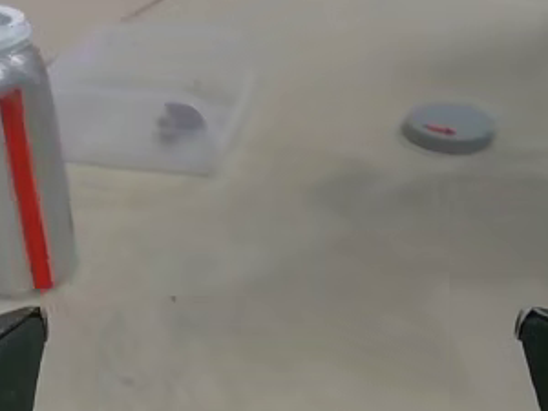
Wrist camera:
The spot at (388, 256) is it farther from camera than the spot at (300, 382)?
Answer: yes
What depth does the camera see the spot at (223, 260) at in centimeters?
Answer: Depth: 31.6 centimetres.
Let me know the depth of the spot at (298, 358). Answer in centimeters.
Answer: It's 26.7 centimetres away.
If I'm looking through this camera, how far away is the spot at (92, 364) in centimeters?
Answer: 25.7 centimetres or so.
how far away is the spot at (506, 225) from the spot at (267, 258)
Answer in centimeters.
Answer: My estimate is 11.9 centimetres.
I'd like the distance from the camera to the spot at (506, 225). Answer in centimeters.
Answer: Its depth is about 35.3 centimetres.
